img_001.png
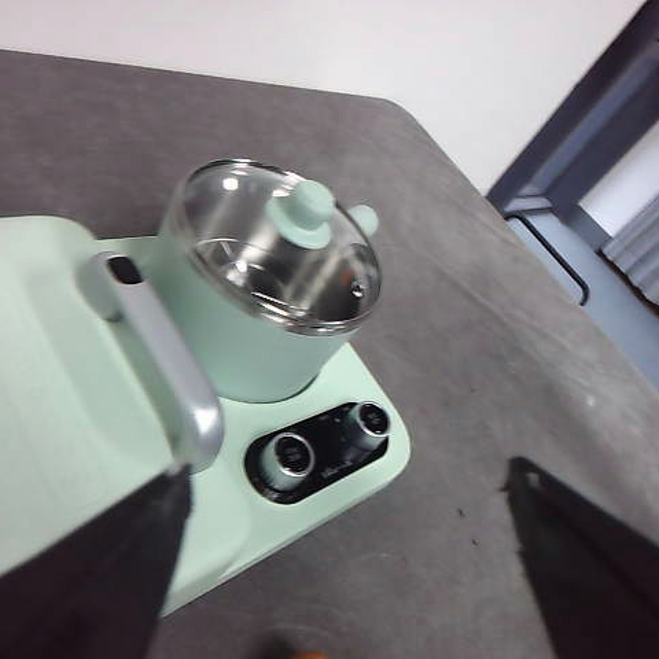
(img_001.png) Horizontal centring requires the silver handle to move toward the right.
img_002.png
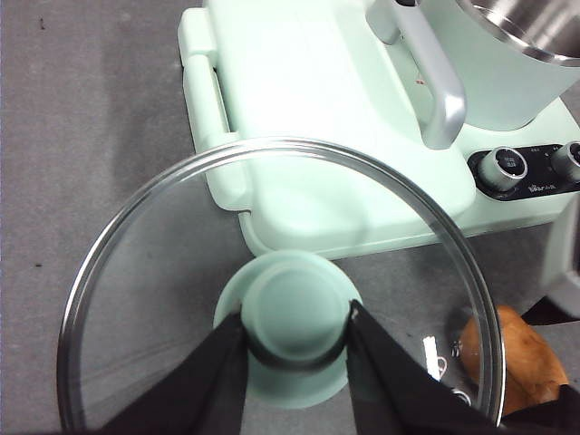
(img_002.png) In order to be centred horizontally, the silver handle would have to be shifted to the left.
